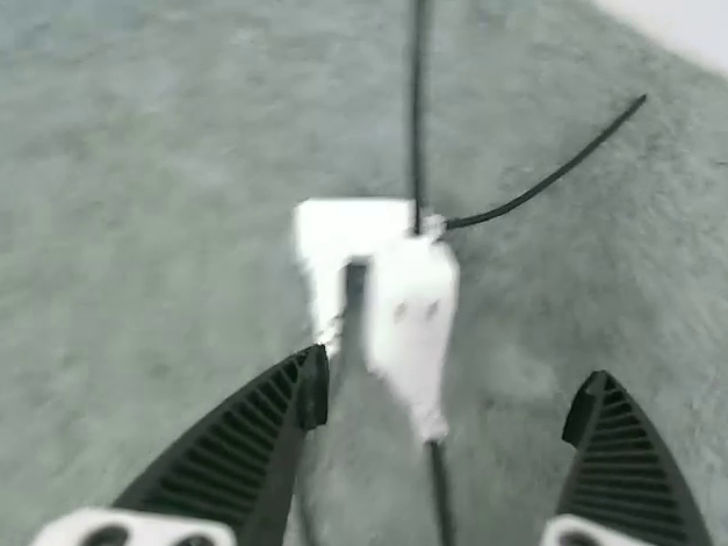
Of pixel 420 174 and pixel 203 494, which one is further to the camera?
pixel 420 174

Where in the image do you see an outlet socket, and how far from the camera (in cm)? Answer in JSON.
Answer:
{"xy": [396, 291], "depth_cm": 18.6}

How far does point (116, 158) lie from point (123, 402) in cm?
9.3

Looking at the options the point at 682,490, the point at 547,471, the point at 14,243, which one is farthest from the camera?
the point at 547,471

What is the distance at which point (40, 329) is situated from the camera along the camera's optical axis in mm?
197

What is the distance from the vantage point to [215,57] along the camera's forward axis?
0.210 metres

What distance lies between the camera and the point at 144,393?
20.2 centimetres

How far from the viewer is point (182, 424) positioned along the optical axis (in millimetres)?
204

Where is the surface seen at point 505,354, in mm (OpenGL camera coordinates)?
(61, -35, -225)

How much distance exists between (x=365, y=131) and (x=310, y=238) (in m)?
0.060

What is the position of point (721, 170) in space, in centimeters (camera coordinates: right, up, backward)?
(16.8, 4.8, -24.2)

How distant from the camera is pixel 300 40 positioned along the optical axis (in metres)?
0.216

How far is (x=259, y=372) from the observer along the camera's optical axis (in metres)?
0.209

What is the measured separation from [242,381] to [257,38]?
137mm

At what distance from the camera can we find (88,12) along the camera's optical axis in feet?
0.669

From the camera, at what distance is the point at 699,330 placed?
0.238 meters

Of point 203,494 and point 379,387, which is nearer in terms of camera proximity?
point 203,494

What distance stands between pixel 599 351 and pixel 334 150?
145 millimetres
